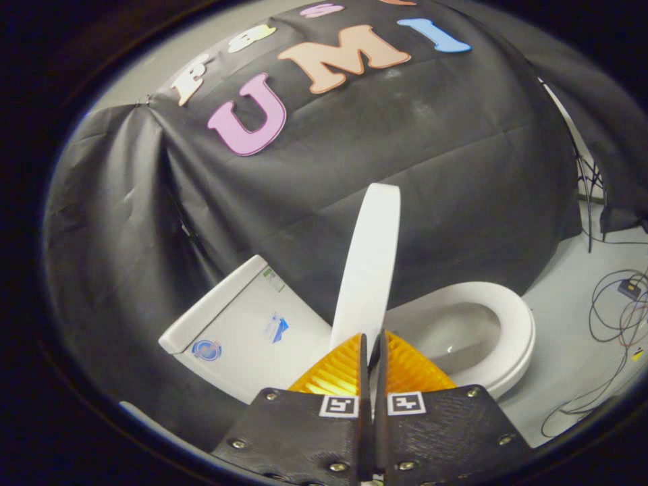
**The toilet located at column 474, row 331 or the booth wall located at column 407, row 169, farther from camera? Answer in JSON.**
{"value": "booth wall"}

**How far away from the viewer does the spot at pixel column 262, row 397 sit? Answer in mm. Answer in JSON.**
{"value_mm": 65}

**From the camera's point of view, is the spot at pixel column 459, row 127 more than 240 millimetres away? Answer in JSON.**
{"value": true}

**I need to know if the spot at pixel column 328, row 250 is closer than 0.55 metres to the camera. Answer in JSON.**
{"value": false}

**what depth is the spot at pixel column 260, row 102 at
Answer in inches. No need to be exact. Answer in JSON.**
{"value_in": 25}

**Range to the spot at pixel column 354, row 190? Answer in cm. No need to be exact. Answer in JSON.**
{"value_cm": 68}

